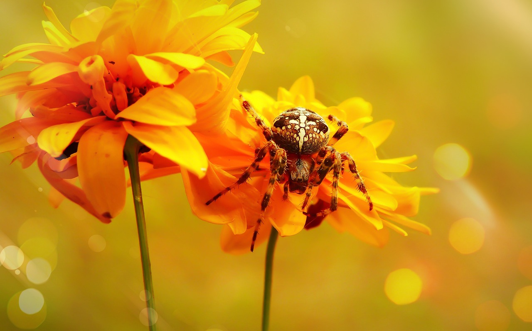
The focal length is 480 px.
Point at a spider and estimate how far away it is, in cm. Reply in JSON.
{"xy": [299, 158], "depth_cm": 9.2}
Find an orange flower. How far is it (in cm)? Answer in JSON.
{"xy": [290, 210], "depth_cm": 7.7}
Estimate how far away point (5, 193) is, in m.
0.075
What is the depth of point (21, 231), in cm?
7.6
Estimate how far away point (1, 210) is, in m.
0.076
